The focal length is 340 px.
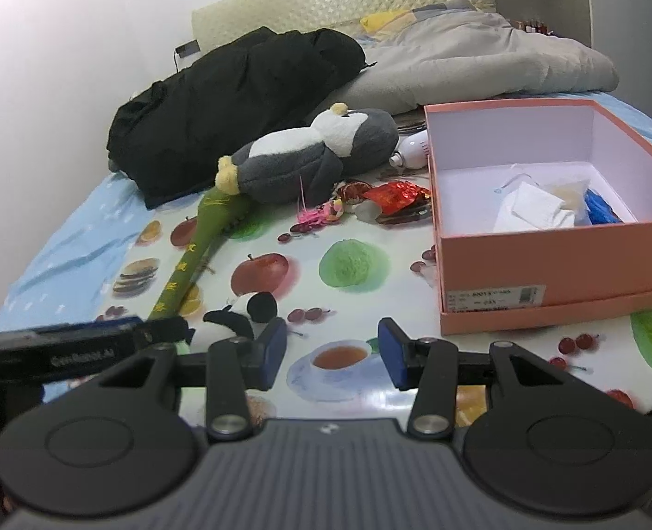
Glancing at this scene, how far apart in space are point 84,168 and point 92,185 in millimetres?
97

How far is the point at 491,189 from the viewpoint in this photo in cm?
47.6

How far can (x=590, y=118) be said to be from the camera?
1.333 feet

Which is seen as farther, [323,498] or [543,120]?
[543,120]

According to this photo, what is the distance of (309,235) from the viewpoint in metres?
0.51

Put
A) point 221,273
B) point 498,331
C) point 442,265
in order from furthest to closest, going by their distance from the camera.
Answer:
point 221,273
point 498,331
point 442,265

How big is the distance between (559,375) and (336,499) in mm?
61

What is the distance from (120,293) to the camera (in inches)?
20.03

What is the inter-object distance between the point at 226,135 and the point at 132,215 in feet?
1.02

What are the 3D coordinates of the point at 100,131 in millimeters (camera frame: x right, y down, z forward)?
(-1250, -712, 1489)

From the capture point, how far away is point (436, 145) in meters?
0.52

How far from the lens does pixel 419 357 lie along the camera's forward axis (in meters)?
0.10

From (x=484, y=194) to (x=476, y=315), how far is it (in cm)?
25.5

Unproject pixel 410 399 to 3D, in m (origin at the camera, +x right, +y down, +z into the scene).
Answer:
(0.074, 0.119, 0.282)

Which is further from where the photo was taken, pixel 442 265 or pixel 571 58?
pixel 571 58

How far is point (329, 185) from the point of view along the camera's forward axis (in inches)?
21.55

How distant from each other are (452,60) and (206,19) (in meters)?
1.75

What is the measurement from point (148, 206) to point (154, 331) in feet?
2.12

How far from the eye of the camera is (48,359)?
0.12 meters

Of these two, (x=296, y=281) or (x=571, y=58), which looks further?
(x=571, y=58)

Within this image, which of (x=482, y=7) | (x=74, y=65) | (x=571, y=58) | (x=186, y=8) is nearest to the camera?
(x=571, y=58)

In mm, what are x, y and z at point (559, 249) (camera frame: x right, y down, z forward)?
(186, -9, 228)

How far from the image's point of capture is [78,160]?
1.35m
